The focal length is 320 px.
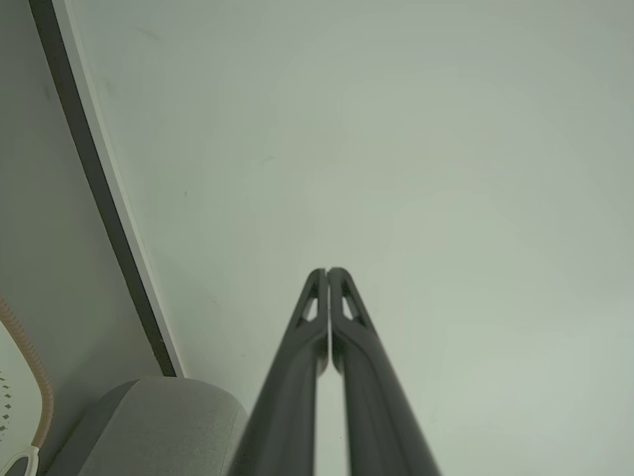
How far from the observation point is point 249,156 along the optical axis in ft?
2.071

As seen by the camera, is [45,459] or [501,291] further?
[501,291]

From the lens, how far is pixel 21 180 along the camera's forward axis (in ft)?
1.703

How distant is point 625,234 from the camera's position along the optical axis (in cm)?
65.0

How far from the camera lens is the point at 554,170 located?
60.5cm

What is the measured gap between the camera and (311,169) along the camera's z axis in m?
0.638

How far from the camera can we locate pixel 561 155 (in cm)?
59.0

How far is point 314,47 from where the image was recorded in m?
0.539

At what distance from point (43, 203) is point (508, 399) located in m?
1.248

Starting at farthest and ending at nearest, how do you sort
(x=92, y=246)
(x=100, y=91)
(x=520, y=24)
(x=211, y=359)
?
1. (x=211, y=359)
2. (x=92, y=246)
3. (x=100, y=91)
4. (x=520, y=24)

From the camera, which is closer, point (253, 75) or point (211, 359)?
point (253, 75)

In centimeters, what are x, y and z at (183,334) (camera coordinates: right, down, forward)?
(-36.9, 26.8, 88.3)

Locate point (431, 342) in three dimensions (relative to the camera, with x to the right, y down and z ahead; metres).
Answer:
(0.306, 0.277, 0.839)

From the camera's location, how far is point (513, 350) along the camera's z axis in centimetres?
83.0

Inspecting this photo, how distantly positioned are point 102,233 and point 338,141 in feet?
1.817

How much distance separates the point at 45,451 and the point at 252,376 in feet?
1.656

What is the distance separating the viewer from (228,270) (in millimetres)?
767

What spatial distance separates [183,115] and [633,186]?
0.873 meters

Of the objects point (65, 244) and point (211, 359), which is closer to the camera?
point (65, 244)

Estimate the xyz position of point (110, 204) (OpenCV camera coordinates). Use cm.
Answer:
(-44.1, -7.1, 69.0)

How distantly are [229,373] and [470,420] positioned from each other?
77.4 cm

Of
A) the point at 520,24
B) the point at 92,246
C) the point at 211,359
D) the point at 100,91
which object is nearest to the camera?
the point at 520,24

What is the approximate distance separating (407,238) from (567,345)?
1.806 ft
